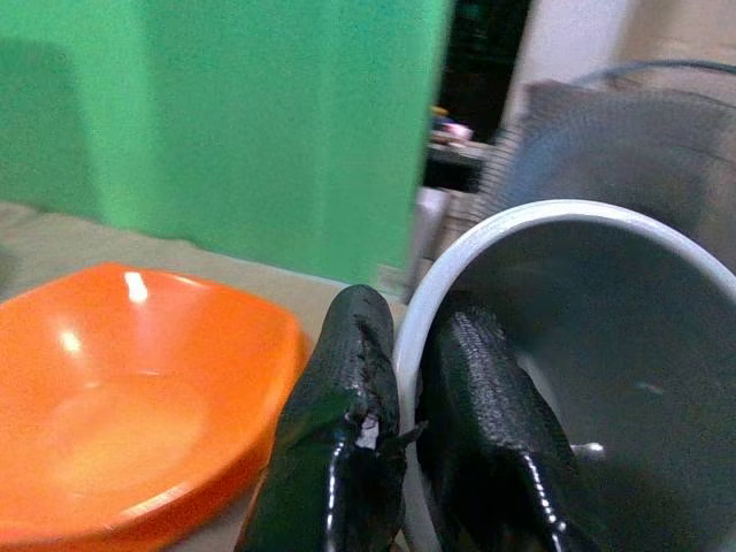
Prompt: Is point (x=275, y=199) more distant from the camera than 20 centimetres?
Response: yes

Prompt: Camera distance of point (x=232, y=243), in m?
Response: roughly 0.451 metres

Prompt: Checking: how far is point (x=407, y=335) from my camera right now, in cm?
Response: roughly 7.3 centimetres

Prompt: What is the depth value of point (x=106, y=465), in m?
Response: roughly 0.249 metres

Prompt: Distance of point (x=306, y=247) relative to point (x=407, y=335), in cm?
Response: roughly 36.1 centimetres

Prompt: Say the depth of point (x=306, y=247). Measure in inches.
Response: roughly 16.8 inches

